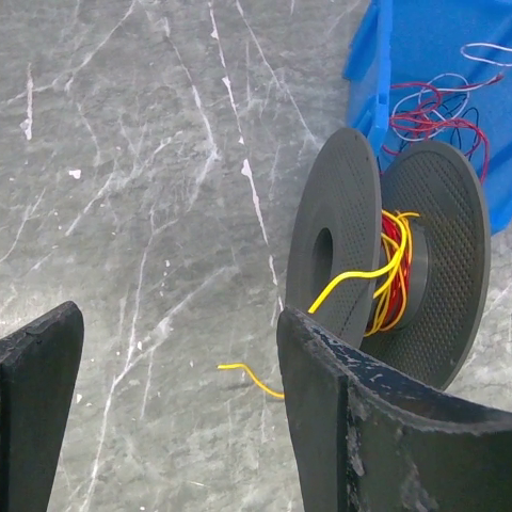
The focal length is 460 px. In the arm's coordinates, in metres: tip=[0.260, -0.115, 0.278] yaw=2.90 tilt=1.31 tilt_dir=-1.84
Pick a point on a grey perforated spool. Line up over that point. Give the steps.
Grey perforated spool: at (339, 212)
Spot straight below the gripper: (158, 407)
Gap right in the image ≈ 0.113 m
Gap up in the image ≈ 0.110 m
Image right, in the arm's axes = (cos(yaw), sin(yaw)) = (cos(2.90), sin(2.90)) = (-0.971, 0.239)
Image up, in the arm's axes = (-sin(yaw), cos(yaw)) = (-0.239, -0.971)
Move = gap right × image right + gap up × image up = 0.113 × (-0.971, 0.239) + 0.110 × (-0.239, -0.971) = (-0.136, -0.080) m
New position = tip + move = (0.260, -0.115) + (-0.136, -0.080) = (0.124, -0.195) m
Length of the move = √((-0.136)² + (-0.080)²) = 0.158 m
Lined up before the move (within 0.02 m)? 0.158 ≥ 0.02, so no
